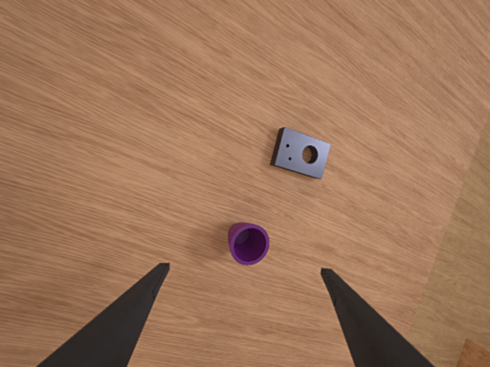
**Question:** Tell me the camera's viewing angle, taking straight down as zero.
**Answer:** 19°.

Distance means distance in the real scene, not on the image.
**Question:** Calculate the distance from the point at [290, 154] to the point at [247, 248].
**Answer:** 0.127 m.

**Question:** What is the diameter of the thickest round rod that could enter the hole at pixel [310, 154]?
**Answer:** 0.024 m.

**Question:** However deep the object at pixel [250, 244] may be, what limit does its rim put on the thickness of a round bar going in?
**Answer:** 0.037 m.

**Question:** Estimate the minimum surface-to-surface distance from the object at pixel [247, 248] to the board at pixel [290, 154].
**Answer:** 0.076 m.

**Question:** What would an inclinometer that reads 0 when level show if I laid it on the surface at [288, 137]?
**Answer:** 1°.

